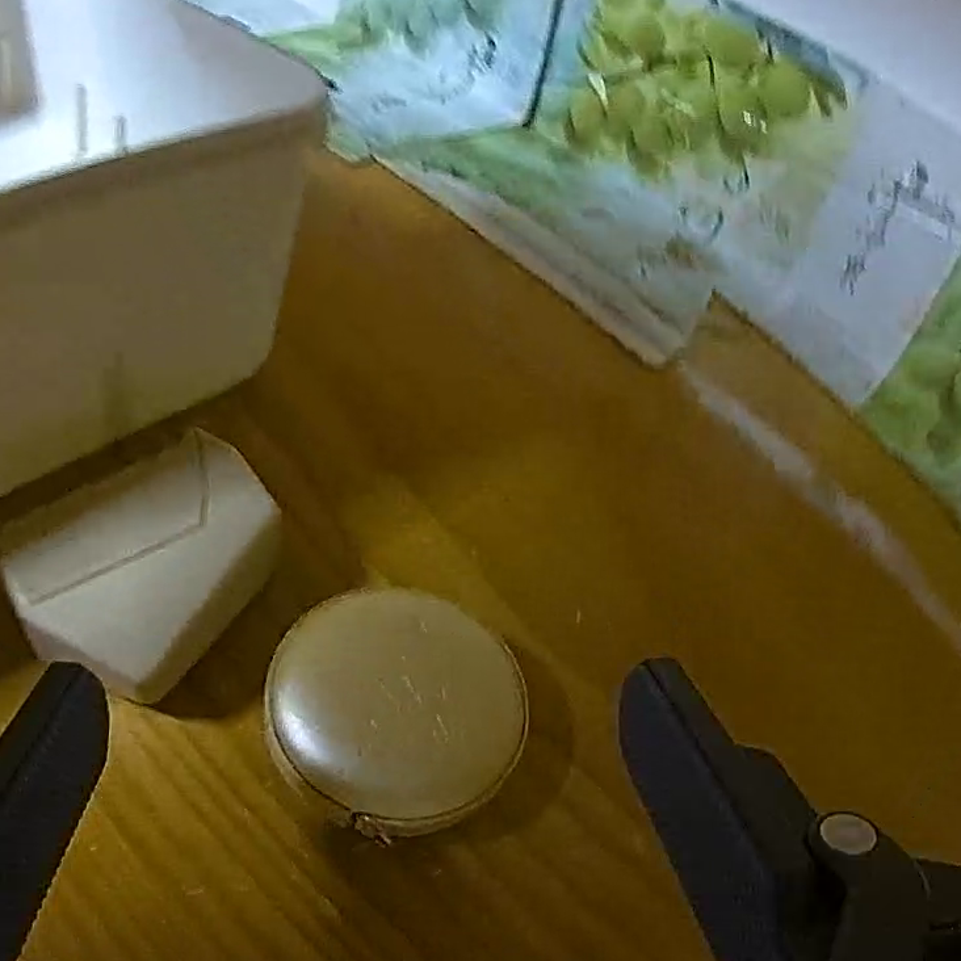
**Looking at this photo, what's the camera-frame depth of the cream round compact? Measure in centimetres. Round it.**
15

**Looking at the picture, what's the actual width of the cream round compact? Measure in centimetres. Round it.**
5

